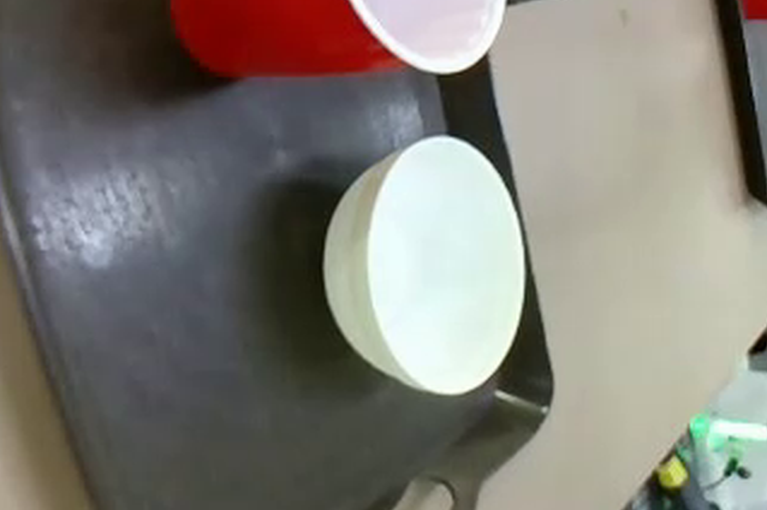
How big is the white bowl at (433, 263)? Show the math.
Real span ≈ 10.5 cm
Edges: (424, 138), (424, 390)
Span in pixels = 390 - 138 = 252 px
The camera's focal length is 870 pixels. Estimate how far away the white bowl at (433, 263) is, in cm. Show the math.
Distance from the camera = focal length · real span / span in pixels = 870 · 10.5 / 252 = 36.2 cm
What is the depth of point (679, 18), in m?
0.786
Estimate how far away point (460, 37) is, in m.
0.309
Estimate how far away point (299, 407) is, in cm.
36.7
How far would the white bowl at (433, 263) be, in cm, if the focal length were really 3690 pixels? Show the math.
Distance from the camera = focal length · real span / span in pixels = 3690 · 10.5 / 252 = 153.8 cm
